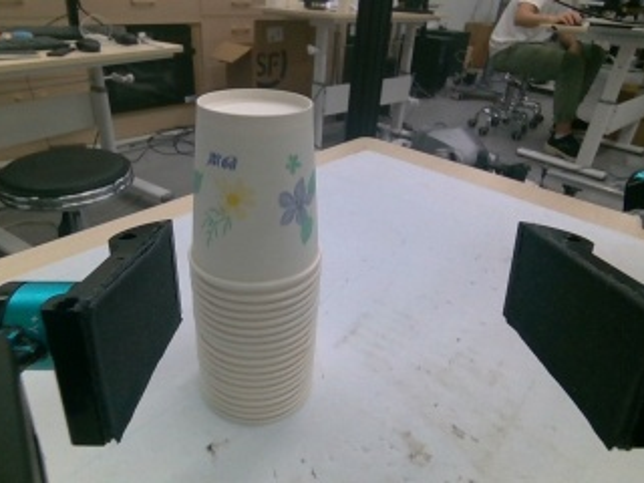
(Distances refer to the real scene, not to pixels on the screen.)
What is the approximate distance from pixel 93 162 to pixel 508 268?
41.88 inches

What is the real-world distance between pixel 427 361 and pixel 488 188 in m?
0.383

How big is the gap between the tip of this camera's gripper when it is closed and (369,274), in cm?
29.1

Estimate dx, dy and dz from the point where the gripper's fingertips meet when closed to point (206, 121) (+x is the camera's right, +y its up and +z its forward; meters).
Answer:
(-0.055, 0.059, 0.072)

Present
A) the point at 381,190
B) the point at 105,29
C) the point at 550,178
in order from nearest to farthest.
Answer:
the point at 381,190
the point at 105,29
the point at 550,178

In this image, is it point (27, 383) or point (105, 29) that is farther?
point (105, 29)

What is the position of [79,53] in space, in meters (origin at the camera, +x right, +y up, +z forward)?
(-0.740, 0.574, 1.293)

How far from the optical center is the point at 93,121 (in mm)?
1763

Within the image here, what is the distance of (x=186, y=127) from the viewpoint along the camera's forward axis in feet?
9.032

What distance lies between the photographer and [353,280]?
1.284ft

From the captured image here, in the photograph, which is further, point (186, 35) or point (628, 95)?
point (628, 95)

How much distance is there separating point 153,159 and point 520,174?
1786 mm

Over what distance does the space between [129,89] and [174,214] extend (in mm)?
2277

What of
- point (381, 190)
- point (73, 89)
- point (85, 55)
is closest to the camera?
point (381, 190)

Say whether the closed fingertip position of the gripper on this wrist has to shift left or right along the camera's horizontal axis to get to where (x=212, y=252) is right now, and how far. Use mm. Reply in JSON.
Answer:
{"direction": "left", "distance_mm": 57}

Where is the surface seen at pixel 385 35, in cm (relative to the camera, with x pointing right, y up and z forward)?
(19.6, 64.3, 136.5)

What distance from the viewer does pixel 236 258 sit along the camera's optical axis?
8.01 inches

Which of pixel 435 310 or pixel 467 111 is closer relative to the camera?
pixel 435 310

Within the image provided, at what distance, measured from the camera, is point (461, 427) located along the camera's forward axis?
26.9 cm

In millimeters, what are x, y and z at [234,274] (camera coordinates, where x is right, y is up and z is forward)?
(-42, -16, 207)

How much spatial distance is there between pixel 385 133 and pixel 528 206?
2.262 m

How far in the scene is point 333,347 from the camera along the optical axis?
0.319 meters

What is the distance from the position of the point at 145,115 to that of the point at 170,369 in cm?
256.8

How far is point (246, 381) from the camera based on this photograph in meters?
0.241

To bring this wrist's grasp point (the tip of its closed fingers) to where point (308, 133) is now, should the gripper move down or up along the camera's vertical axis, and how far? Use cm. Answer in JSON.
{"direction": "up", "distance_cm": 5.6}

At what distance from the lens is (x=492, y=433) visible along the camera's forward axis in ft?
0.875

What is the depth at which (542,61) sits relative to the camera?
263.6 cm
